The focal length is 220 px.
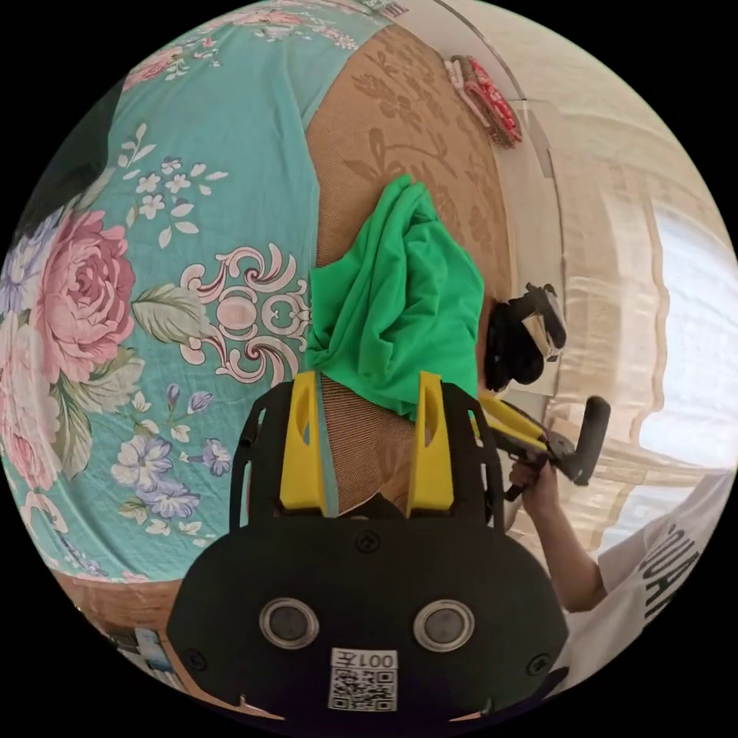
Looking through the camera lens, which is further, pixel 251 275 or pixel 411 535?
pixel 251 275

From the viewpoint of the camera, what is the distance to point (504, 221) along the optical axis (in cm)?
71.6

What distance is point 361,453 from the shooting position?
25.9 cm

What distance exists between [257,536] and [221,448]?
0.148m

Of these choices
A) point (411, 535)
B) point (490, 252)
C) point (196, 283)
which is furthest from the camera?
point (490, 252)

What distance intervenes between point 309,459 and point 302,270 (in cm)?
18.1

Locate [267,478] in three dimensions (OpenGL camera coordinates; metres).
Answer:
(-0.037, -0.036, -0.066)

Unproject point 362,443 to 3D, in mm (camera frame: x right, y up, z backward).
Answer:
(-14, -84, -258)

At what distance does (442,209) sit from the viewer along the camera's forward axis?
0.364 m

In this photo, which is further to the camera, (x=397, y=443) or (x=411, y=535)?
(x=397, y=443)

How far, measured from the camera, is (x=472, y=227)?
0.474 meters

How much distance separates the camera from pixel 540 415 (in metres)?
1.029

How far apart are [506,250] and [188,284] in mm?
1061

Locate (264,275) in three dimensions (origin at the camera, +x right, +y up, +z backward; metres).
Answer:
(-0.097, 0.088, -0.165)

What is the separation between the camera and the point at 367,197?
0.742 feet

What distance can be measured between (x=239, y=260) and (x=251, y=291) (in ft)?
0.098

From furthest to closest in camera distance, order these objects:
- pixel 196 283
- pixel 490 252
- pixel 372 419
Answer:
pixel 490 252 → pixel 372 419 → pixel 196 283

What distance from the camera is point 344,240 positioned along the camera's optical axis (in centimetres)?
21.6

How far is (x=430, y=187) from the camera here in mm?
328

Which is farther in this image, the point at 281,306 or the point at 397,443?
the point at 397,443

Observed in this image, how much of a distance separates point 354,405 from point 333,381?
1.60 inches

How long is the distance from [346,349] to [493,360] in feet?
1.993

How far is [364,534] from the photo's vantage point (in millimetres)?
49
